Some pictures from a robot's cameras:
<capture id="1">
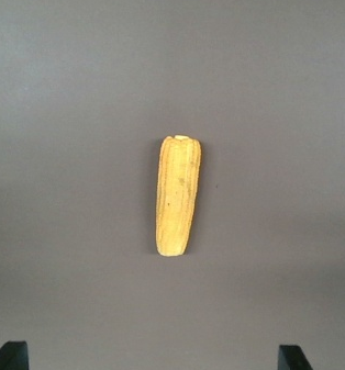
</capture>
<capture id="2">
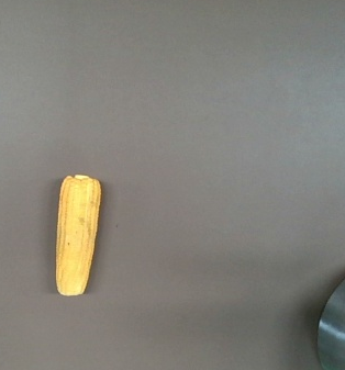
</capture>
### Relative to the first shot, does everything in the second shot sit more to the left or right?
left

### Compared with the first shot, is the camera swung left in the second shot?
no

